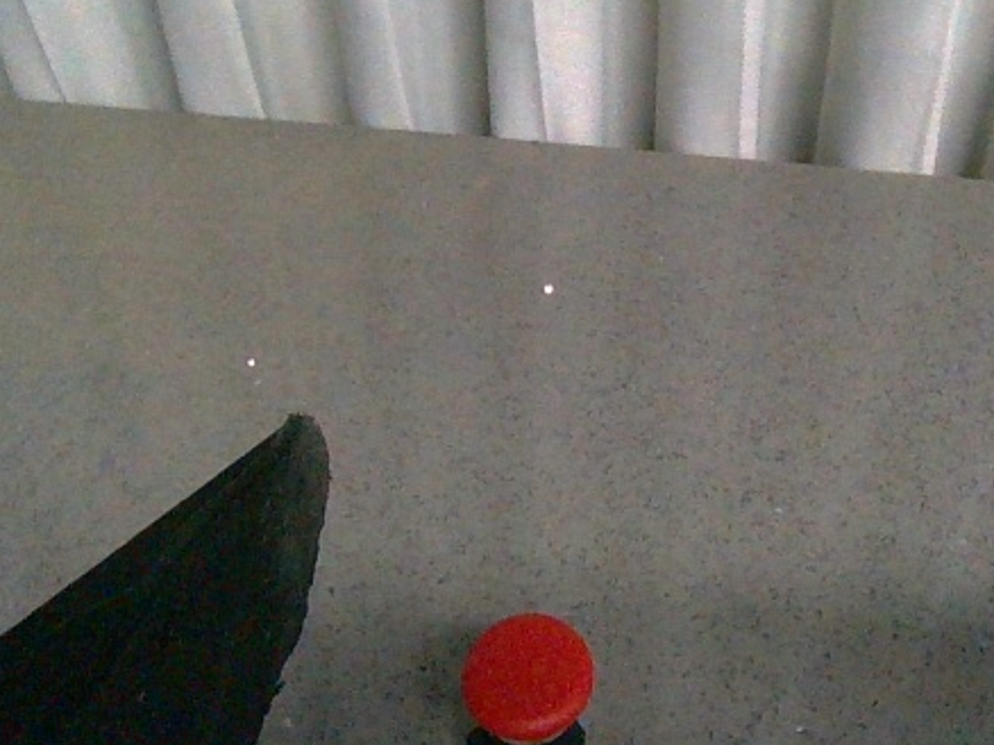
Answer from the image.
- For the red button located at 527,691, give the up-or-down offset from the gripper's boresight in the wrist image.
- Down: 16.2 centimetres.
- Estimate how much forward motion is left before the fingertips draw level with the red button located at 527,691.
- 8.1 centimetres.
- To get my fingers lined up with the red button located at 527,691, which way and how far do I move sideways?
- Left: 3.1 centimetres.
